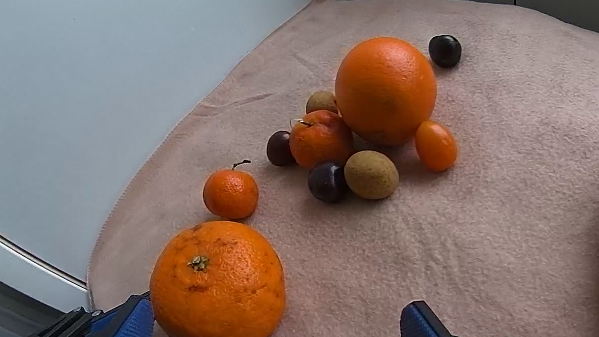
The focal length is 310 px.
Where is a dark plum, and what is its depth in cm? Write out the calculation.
Location: (326, 178)
Edges: (321, 163), (332, 203)
Apparent size = sqrt((332 - 321)**2 + (203 - 163)**2) = 41 px
Physical size ~ 2.4 cm
Distance = focal length * physical size / apparent size = 310 * 2.4 / 41 = 18.1 cm
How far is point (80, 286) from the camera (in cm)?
30.3
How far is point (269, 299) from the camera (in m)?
0.14
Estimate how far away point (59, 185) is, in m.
0.26
